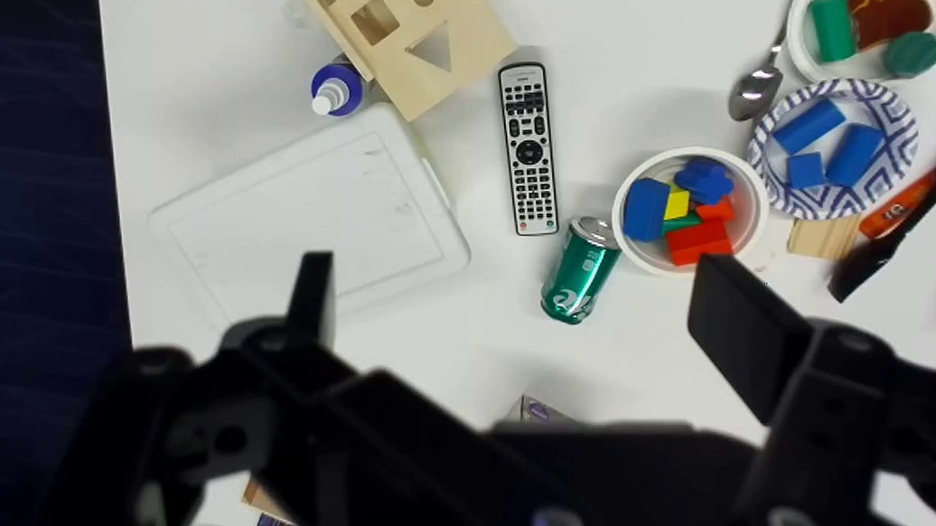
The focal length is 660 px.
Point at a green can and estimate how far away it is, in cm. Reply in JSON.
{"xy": [579, 273], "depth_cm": 76.4}
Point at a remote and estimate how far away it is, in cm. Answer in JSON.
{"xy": [528, 146], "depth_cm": 76.6}
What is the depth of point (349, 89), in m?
0.643
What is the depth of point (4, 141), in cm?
175.1
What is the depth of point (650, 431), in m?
0.096
